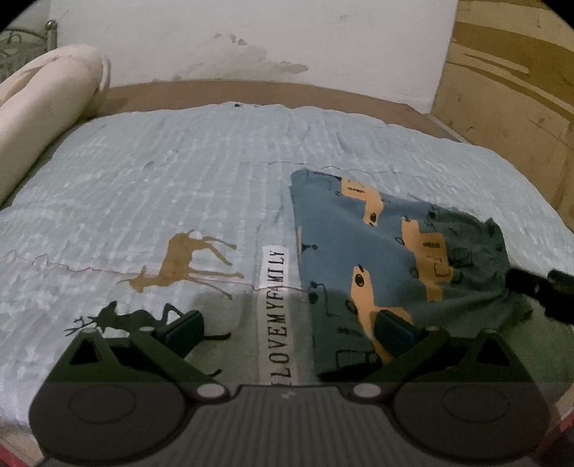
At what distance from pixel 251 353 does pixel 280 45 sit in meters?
1.392

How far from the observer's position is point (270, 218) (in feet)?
0.822

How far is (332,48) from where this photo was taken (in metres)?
1.052

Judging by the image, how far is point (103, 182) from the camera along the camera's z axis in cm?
28.0

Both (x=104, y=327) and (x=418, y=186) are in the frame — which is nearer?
(x=104, y=327)

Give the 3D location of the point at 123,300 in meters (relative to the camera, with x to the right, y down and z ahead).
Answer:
(-0.118, 0.037, 0.161)

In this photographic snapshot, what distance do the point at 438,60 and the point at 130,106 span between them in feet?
4.978

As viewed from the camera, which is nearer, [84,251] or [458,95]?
[84,251]

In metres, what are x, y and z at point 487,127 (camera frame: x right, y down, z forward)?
(0.847, -0.522, 0.832)

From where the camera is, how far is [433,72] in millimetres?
1088

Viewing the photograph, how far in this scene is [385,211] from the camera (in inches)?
9.37

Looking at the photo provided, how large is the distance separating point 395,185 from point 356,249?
17.8 cm

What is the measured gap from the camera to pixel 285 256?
0.210 metres

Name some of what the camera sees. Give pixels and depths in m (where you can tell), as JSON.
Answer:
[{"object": "light blue bedspread", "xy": [179, 172], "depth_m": 0.307}, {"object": "white stained wall", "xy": [251, 40], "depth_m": 1.015}, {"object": "blue pants", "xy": [359, 259], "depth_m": 0.202}, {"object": "rolled cream blanket", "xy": [47, 108]}, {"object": "wooden cupboard", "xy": [509, 79]}]

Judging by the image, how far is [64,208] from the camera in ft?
0.775

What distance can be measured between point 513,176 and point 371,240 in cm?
62.4

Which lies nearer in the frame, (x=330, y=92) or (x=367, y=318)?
(x=367, y=318)

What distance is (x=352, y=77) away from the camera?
3.806ft
